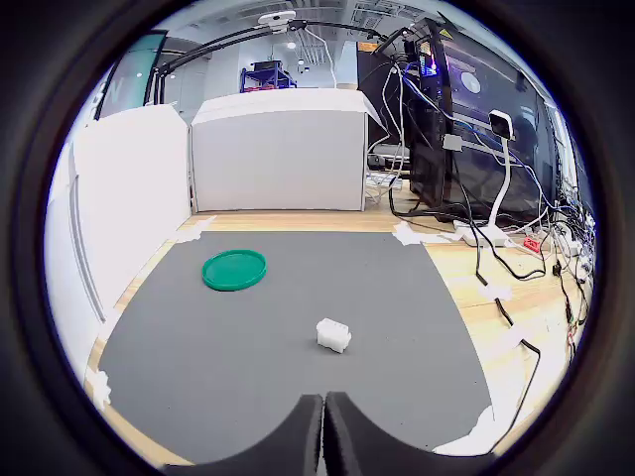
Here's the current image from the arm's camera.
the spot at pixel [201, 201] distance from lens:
20 in
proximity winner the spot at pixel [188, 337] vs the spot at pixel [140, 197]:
the spot at pixel [188, 337]
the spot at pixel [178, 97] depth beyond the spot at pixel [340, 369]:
112 in
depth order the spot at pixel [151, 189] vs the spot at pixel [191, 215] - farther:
the spot at pixel [191, 215]
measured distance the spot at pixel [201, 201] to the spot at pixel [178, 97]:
154 in
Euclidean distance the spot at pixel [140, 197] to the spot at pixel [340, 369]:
14 in
